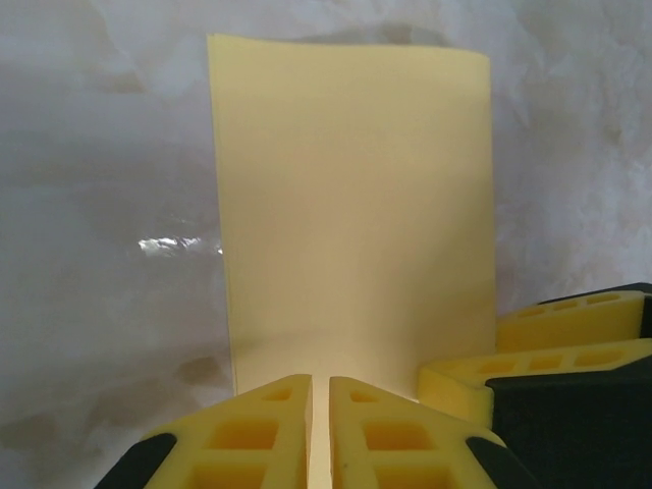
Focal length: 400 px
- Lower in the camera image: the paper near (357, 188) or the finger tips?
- The finger tips
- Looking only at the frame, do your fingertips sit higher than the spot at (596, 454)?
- Yes
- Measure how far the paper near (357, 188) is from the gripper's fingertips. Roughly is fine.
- Roughly 6 cm
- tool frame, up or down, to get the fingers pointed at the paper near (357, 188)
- Up
